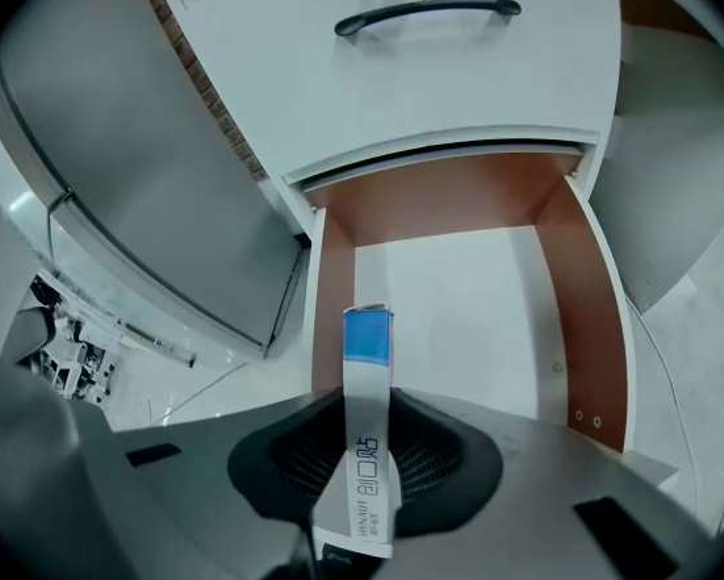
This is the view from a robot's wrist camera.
Of the point at column 220, row 341 and the point at column 383, row 286, the one in front from the camera's view is the point at column 383, row 286.
Of the point at column 221, row 374 and the point at column 414, row 290, the one in front from the camera's view is the point at column 414, row 290.
Of the point at column 306, row 132 and the point at column 371, row 466, the one in front from the camera's view is the point at column 371, row 466.
The point at column 227, row 158 lies at roughly 0.538 m from the camera.
